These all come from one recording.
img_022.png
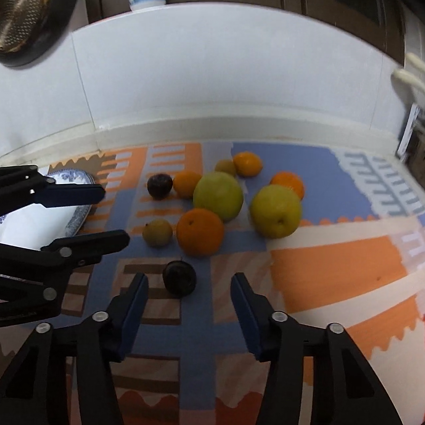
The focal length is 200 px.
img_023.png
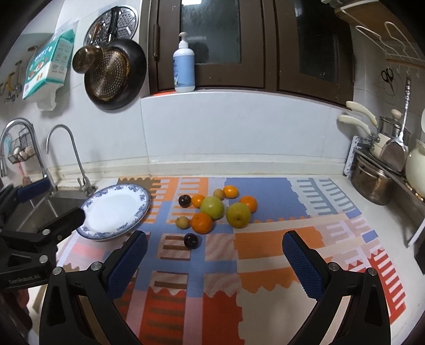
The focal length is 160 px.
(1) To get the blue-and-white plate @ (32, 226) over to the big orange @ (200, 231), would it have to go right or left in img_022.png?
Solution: right
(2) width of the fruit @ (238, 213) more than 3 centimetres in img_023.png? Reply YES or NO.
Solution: YES
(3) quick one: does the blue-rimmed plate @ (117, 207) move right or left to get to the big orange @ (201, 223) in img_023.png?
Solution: right
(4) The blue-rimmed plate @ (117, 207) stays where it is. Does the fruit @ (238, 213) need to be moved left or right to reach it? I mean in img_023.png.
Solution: left
